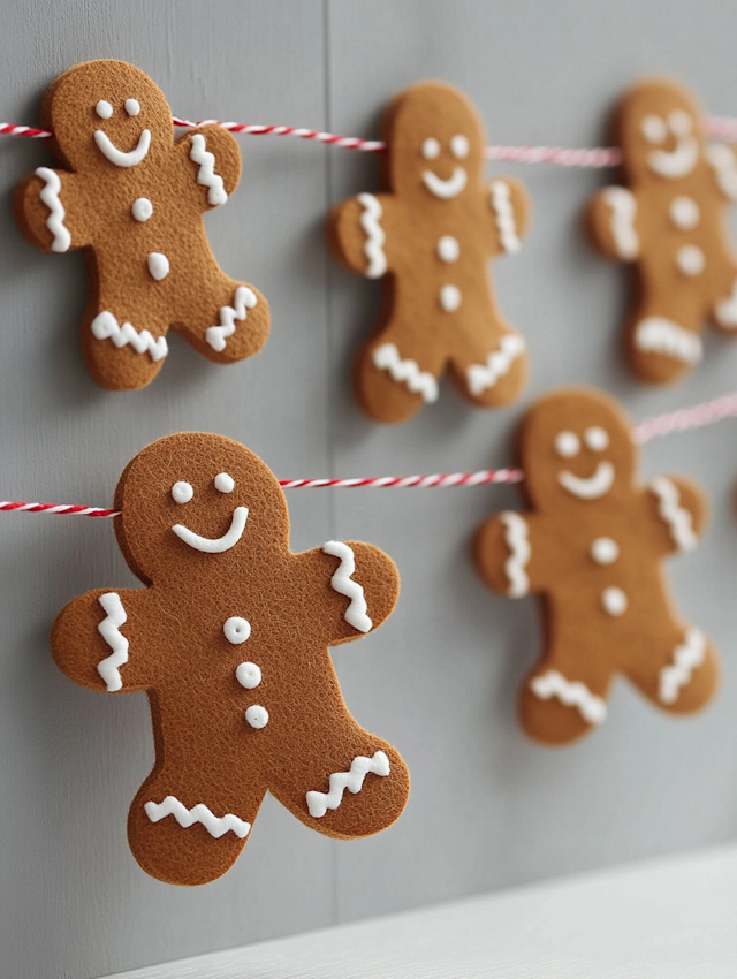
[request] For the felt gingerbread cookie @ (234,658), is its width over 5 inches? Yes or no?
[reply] no
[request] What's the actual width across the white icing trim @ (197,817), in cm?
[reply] approx. 0.5 centimetres
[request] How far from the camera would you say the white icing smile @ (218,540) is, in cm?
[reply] approx. 35.8 centimetres
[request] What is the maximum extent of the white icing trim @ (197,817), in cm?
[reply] approx. 2.4 centimetres
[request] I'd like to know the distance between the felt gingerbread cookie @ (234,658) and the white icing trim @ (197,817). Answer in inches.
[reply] approx. 1.4 inches
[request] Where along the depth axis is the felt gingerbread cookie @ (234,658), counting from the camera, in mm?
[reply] approx. 361 millimetres
